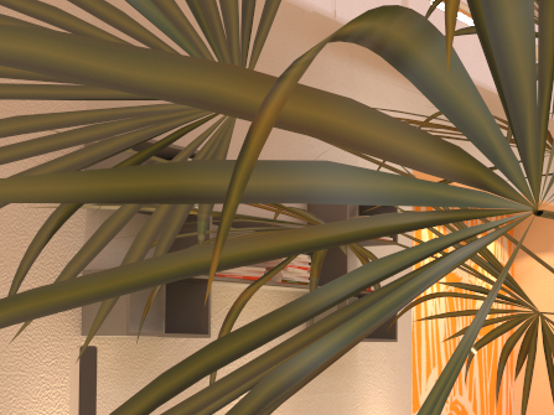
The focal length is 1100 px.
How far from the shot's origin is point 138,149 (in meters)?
4.67

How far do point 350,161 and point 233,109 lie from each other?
563 centimetres

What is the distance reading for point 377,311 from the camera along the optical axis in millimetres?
740

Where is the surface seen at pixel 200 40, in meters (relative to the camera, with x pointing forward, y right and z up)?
(1.51, -0.10, 0.22)

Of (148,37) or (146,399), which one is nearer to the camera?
(146,399)

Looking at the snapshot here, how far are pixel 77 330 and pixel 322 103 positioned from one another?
4056mm

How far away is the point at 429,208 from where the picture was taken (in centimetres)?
795

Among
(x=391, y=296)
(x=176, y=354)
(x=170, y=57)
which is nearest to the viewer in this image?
(x=170, y=57)

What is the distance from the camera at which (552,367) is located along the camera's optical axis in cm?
311

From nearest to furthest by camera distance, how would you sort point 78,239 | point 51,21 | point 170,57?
1. point 170,57
2. point 51,21
3. point 78,239

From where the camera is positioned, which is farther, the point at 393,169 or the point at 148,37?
the point at 393,169

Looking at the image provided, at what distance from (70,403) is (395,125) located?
3654mm

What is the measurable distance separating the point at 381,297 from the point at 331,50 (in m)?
5.32

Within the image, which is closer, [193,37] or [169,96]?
[169,96]

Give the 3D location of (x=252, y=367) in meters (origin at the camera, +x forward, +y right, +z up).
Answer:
(0.74, -0.02, -0.11)

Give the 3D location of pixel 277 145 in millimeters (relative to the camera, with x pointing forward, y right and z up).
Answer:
(5586, 4, 307)

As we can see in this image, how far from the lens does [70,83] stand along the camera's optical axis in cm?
153

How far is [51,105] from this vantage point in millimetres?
4465

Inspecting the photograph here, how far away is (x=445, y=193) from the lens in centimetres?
73

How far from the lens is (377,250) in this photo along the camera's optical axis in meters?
6.25

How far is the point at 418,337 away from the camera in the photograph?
7709 millimetres

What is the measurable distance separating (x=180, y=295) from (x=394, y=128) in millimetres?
4268

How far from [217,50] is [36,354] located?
9.81 ft
